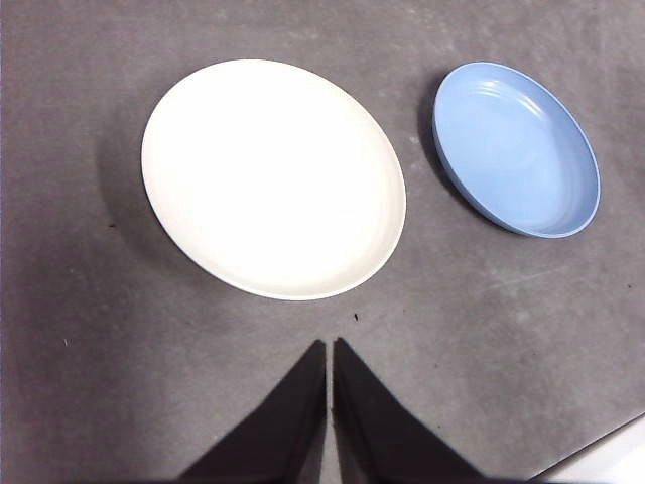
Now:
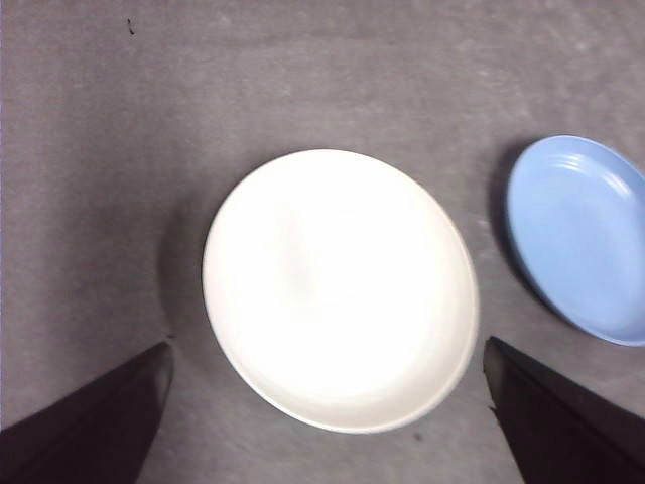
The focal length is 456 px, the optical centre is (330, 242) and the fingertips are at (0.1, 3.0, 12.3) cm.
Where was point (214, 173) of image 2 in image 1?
[151, 83]
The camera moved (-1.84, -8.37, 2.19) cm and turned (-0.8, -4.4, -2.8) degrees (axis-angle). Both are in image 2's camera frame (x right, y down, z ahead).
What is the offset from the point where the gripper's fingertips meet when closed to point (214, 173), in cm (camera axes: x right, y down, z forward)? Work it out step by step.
Match in image 1: (151, 83)
Lens distortion: small
With the camera's turn undone = (151, 83) rotated by (0.8, 4.4, 2.8) degrees = (197, 73)
Disparity in y = 73 − 173 = -100 px
Pixels from centre = 73 − 242 = -169 px
Depth = (focal length × move down − pixels from centre × move ahead) / disparity = (456 × (-8.37) − (-169) × 2.19) / (-100) = (-3816.72 − (-370.11)) / (-100) = -3446.61 / (-100) = 34.5 cm
Right of the camera = (x − centre x) × depth / focal length = (214 − 330) × 34.5 / 456 = -8.8 cm
Down from the camera = (y − centre y) × depth / focal length = (173 − 242) × 34.5 / 456 = -5.2 cm
Offset = (right, down, depth) − fingertips = (-8.8, -5.2, 34.5) − (0.1, 3.0, 12.3) = (-8.9, -8.2, 22.2) cm
Between the fingers? no
